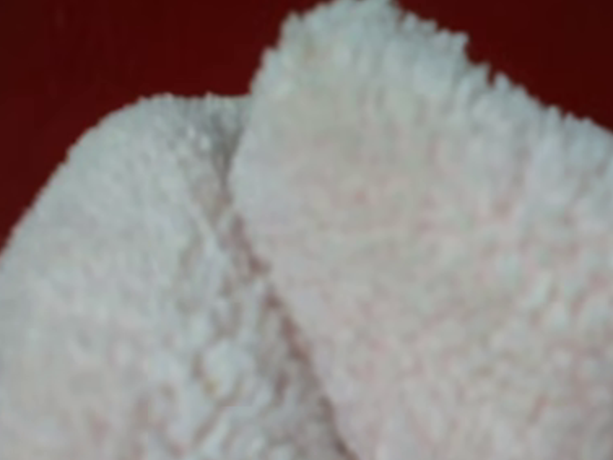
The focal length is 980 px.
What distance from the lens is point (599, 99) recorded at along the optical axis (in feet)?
0.96

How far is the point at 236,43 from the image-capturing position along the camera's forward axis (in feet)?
0.96

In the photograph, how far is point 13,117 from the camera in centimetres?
29.3

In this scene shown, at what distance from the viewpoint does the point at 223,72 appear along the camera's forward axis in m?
0.29

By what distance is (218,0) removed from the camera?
0.965 ft

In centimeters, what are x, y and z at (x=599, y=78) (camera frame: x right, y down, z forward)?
(8.8, -4.5, 29.4)

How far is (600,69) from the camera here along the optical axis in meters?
0.29

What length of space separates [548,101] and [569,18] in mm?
25

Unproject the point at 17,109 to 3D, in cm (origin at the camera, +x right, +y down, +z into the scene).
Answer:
(-8.4, -3.5, 29.3)

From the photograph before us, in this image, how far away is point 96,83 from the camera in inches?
11.53

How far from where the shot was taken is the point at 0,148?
0.29m

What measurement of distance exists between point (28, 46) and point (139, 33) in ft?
0.10
